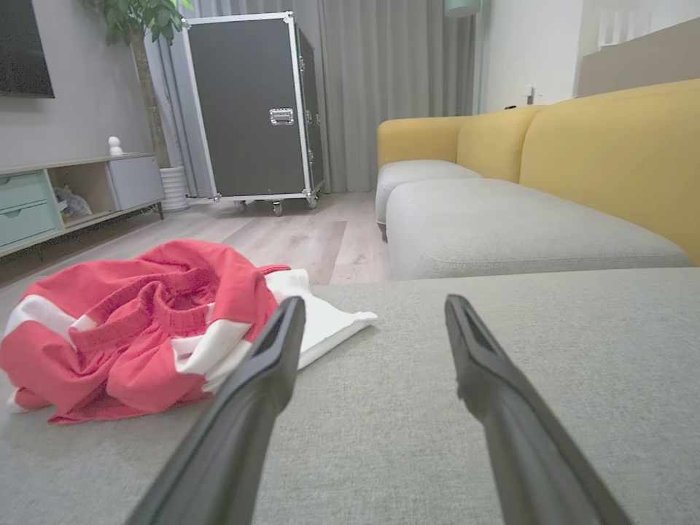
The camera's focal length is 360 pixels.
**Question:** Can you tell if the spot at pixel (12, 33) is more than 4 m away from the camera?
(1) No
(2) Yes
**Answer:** 1

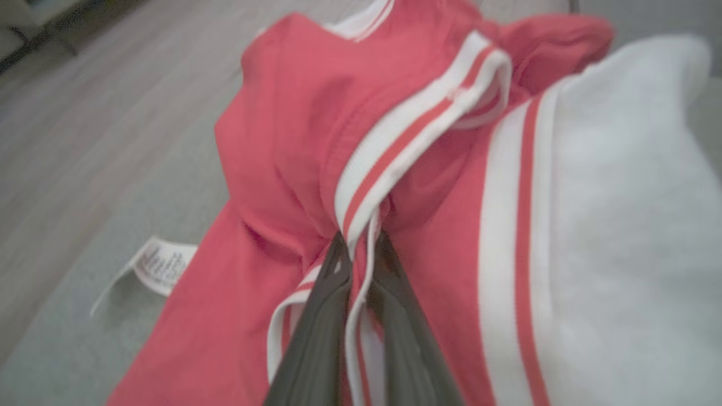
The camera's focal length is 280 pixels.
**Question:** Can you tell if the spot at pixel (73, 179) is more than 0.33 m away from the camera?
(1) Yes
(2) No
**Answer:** 1

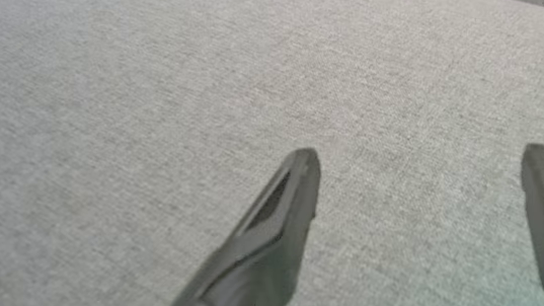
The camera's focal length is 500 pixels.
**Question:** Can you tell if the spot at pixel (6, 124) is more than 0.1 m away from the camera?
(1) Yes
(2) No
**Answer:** 1

